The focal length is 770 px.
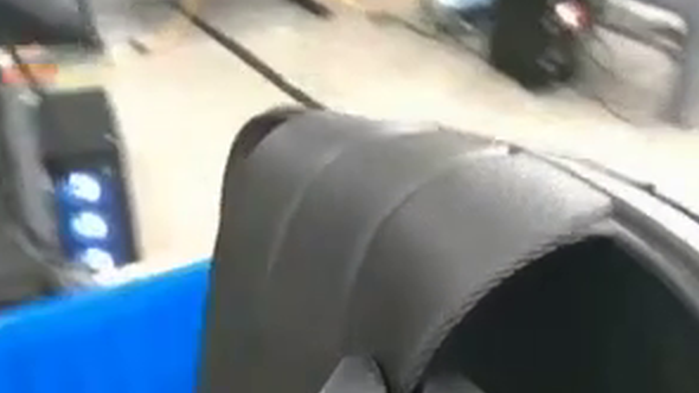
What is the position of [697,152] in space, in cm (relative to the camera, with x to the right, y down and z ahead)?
(141.4, -17.4, 315.6)

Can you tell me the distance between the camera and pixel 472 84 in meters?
3.780

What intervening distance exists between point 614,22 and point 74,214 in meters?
2.686

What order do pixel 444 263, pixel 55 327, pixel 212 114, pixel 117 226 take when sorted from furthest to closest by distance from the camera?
pixel 212 114, pixel 117 226, pixel 55 327, pixel 444 263

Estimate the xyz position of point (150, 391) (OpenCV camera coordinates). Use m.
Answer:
(-0.156, 0.153, 0.590)

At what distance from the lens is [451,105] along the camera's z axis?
355.4cm

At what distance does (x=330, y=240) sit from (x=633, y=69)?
403.2 centimetres

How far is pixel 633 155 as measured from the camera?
3.133m

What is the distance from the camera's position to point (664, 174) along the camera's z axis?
9.832 feet

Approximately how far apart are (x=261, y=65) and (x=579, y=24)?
1.548 meters

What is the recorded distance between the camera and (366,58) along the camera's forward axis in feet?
13.337

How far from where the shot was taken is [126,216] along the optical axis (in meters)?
2.157

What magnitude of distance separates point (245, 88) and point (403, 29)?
1167 mm

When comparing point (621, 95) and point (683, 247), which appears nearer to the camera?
point (683, 247)

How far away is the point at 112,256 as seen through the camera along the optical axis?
2.167 metres

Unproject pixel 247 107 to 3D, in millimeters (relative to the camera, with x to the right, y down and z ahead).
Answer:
(-461, -396, 3523)

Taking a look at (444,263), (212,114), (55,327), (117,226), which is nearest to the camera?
(444,263)

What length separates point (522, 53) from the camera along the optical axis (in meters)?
3.703

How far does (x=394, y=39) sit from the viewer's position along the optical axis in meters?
4.323

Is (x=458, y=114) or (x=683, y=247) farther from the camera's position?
(x=458, y=114)

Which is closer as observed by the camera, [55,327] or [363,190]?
[363,190]

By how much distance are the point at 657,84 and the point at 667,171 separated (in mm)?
879
